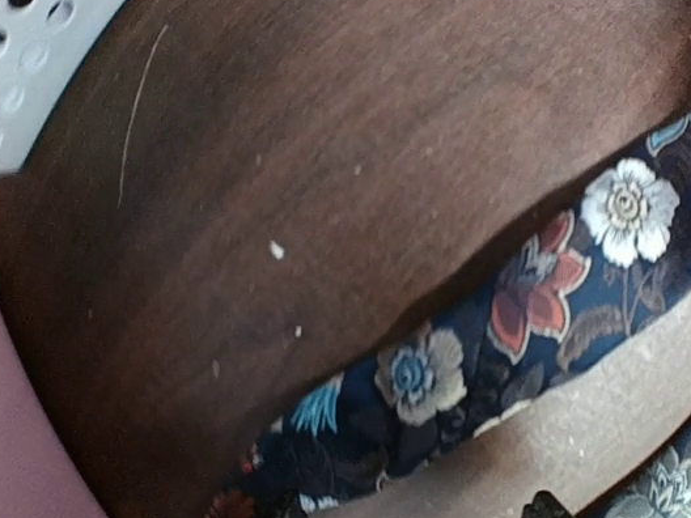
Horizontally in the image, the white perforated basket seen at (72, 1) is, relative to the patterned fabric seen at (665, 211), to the left.
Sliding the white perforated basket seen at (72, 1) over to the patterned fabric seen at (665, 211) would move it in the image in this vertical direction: down.
